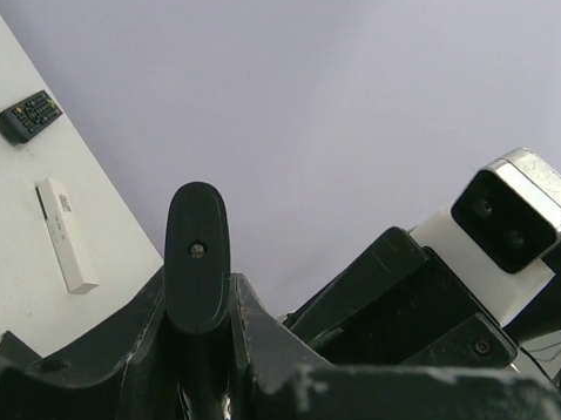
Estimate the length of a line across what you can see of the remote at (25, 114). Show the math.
Physical size: about 4.5 cm
Endpoints: (17, 103), (39, 132)
Apparent size = sqrt((39 - 17)^2 + (132 - 103)^2) = 36 px
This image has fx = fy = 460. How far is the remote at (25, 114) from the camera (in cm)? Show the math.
Distance = focal length * physical size / apparent size = 460 * 4.5 / 36 = 57.5 cm
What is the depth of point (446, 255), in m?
0.216
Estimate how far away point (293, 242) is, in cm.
82.7
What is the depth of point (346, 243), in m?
0.818
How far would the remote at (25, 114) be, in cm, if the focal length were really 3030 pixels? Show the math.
Distance = focal length * physical size / apparent size = 3030 * 4.5 / 36 = 378.8 cm
